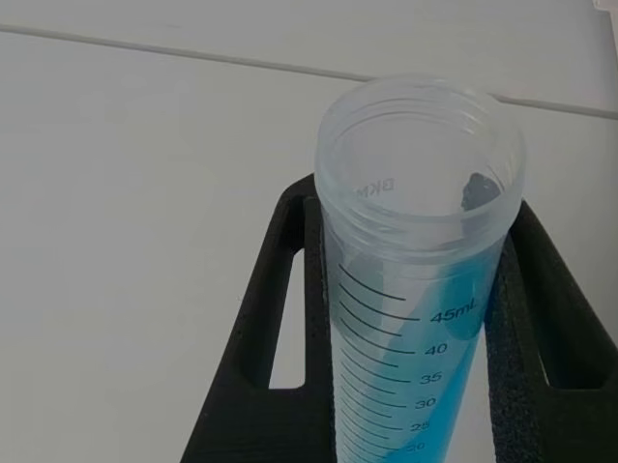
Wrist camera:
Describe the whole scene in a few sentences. A clear plastic tube with black printed markings is held between two black gripper fingers. Bright blue shows through part of the tube. Behind it is a plain, pale surface with a thin line running across the upper part.
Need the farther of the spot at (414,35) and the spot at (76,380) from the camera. The spot at (414,35)
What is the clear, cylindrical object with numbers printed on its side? A graduated plastic tube
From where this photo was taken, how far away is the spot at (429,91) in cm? Approximately 11.6 centimeters
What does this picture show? The picture shows a black gripper holding an open, clear graduated tube with blue visible through its side, against a pale background.
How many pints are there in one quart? There are two pints in one quart.
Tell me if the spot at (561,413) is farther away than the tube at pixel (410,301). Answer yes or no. No
